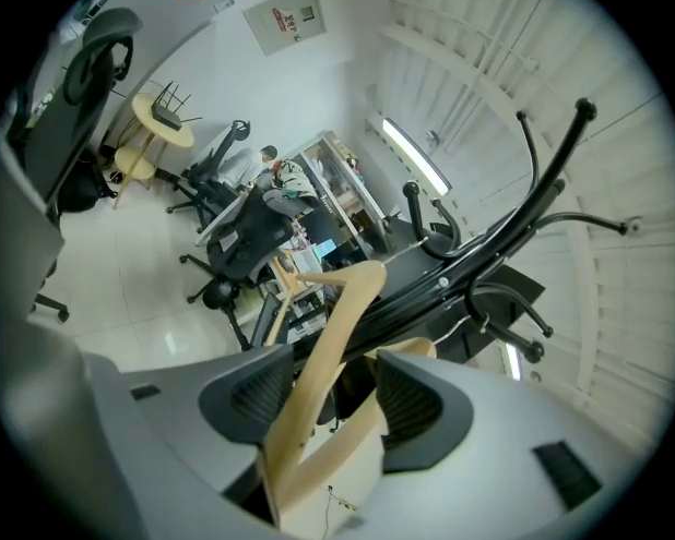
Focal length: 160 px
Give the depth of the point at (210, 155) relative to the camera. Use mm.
1093

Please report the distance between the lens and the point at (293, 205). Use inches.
34.4

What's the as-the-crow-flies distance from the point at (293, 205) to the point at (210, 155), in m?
1.175

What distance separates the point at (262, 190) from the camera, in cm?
83.7

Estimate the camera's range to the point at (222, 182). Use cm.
123.9

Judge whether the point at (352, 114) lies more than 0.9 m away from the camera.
Yes

